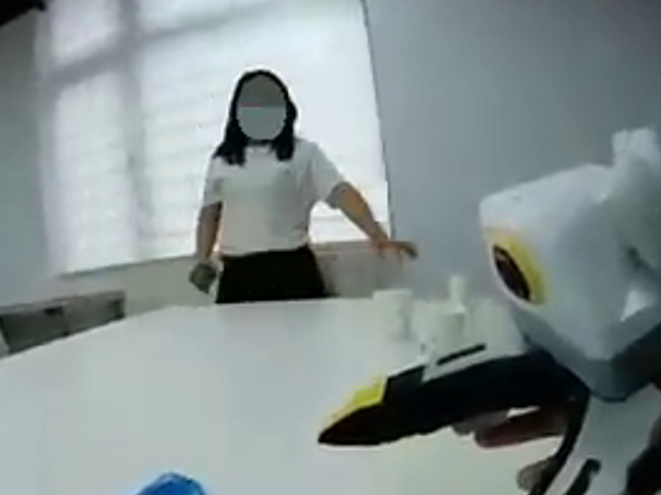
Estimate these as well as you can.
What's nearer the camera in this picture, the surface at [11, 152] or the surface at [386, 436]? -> The surface at [386, 436]
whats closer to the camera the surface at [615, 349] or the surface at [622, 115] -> The surface at [615, 349]
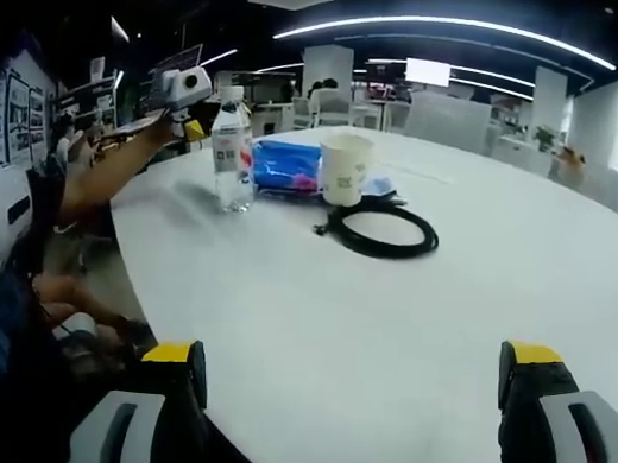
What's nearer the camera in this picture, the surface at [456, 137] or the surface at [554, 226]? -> The surface at [554, 226]
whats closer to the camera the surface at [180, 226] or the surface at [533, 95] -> The surface at [180, 226]
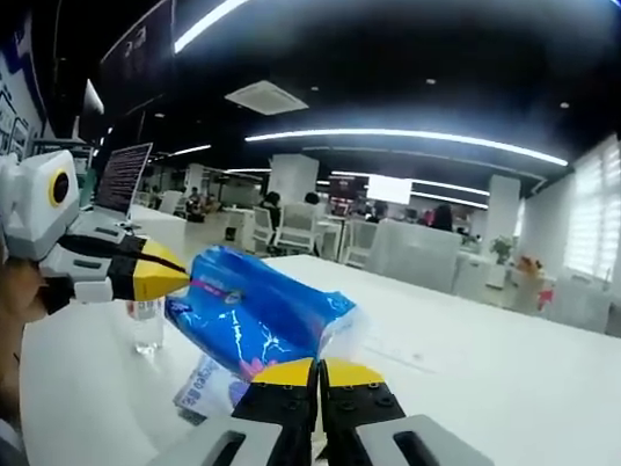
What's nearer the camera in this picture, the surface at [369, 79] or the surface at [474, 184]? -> The surface at [369, 79]
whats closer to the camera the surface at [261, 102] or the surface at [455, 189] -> The surface at [261, 102]
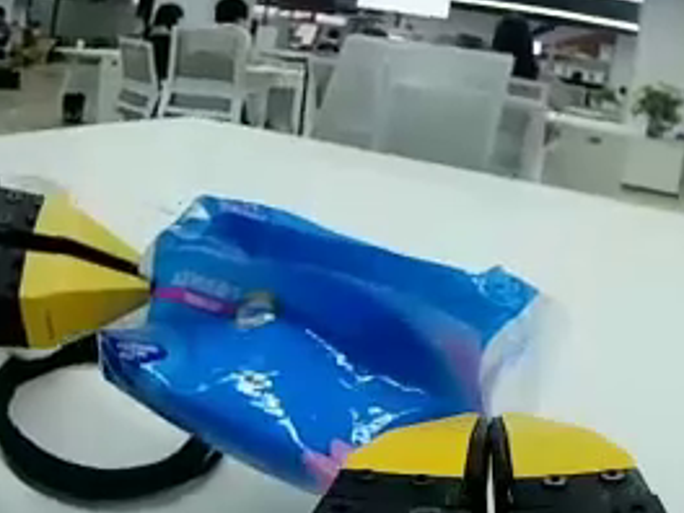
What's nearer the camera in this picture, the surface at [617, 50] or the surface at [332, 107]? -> The surface at [332, 107]
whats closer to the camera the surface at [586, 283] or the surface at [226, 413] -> The surface at [226, 413]
